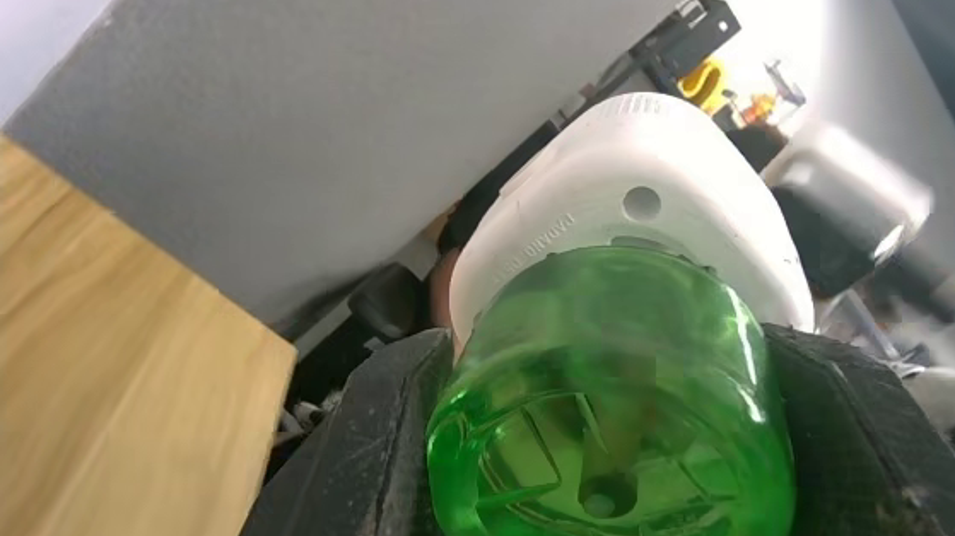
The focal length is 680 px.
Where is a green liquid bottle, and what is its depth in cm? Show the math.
Position in the image: (612, 461)
Endpoints: (429, 434), (785, 434)
Span in pixels = 785 - 429 = 356 px
Physical span ≈ 4.0 cm
Depth = focal length * physical span / span in pixels = 680 * 4.0 / 356 = 7.6 cm
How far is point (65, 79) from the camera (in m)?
0.633
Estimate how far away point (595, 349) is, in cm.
7.3
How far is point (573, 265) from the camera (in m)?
0.093
